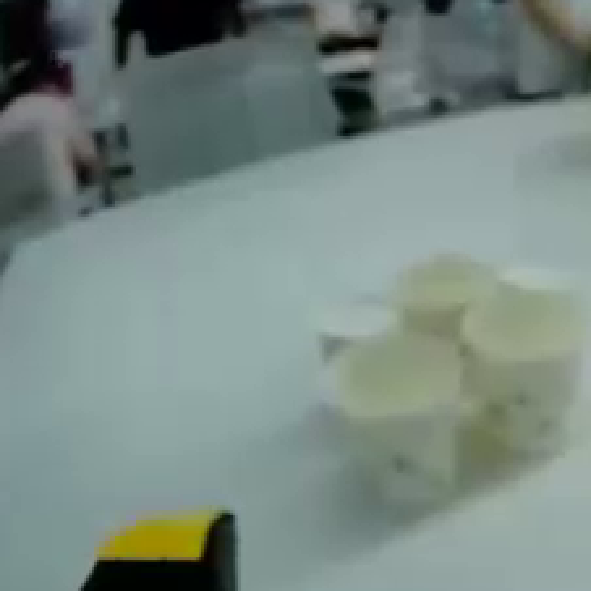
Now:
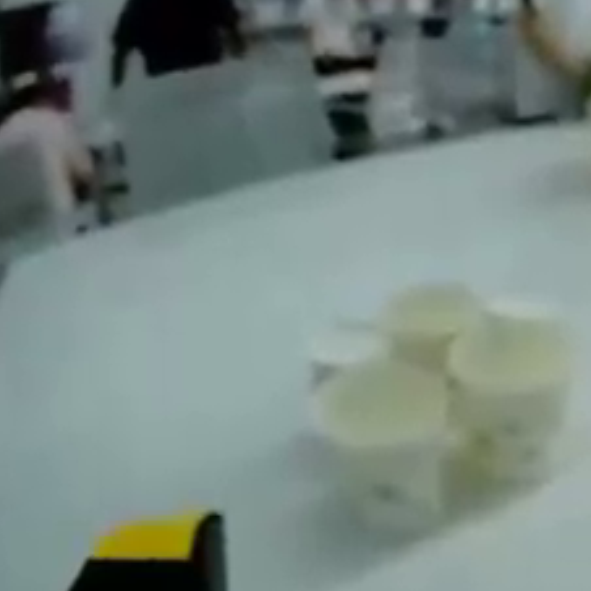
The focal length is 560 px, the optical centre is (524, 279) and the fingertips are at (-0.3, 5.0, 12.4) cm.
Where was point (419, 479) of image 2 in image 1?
[433, 450]
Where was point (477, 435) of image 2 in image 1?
[490, 405]
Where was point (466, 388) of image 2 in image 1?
[480, 357]
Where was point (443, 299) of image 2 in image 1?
[453, 271]
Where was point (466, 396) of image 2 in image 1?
[480, 364]
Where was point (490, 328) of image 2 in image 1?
[501, 298]
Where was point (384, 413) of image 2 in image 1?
[397, 385]
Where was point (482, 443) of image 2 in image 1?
[495, 413]
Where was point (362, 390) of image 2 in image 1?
[374, 362]
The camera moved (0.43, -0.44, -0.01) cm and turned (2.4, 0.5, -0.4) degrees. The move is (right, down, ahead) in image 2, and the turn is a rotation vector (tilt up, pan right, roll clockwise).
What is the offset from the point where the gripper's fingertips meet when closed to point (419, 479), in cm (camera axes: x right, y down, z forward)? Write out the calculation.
Match in image 1: (433, 450)
Lens distortion: too large to triangulate
Depth by eye ≈ 27.6 cm
Right of the camera ≈ -5.5 cm
Down from the camera ≈ 10.5 cm
Offset = (right, down, depth) - fingertips = (-5.5, 10.5, 27.6) - (-0.3, 5.0, 12.4) = (-5.2, 5.5, 15.2) cm
Would the fingertips close on that exact spot? no
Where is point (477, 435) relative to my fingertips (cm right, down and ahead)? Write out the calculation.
Match in image 1: (490, 405)
Lens distortion: small
Without the rotation = (490, 405) rotated by (-2.4, -0.5, 0.4) degrees = (484, 430)
Shift in x = 484 - 477 = 7 px, too small to triangulate
Depth by eye ≈ 31.3 cm
Right of the camera ≈ -2.7 cm
Down from the camera ≈ 9.0 cm
Offset = (right, down, depth) - fingertips = (-2.7, 9.0, 31.3) - (-0.3, 5.0, 12.4) = (-2.4, 4.0, 18.9) cm
Would the fingertips close on that exact spot? no
